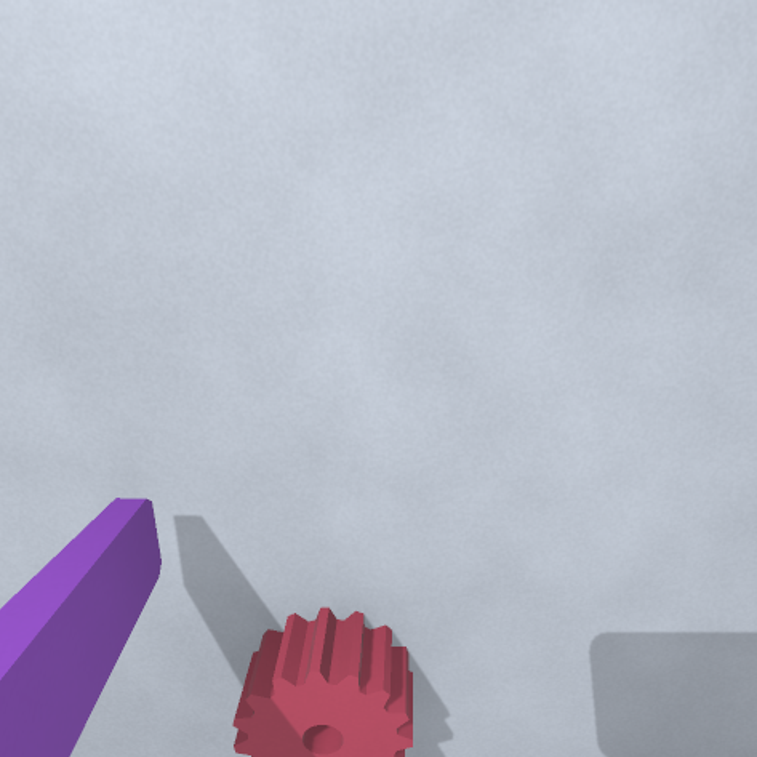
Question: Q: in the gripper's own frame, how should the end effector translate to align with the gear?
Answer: 1.0 in left / 1.1 in down

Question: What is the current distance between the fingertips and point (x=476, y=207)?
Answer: 2.2 in

